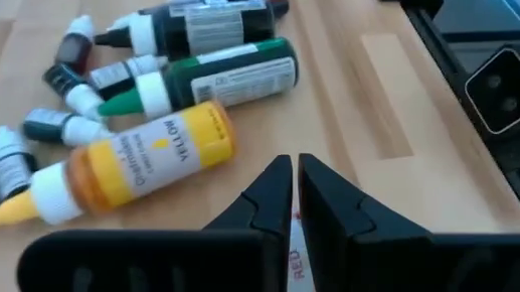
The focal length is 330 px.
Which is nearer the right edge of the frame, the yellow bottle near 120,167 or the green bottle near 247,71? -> The green bottle.
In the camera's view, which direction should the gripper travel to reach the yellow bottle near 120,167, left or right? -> Left.
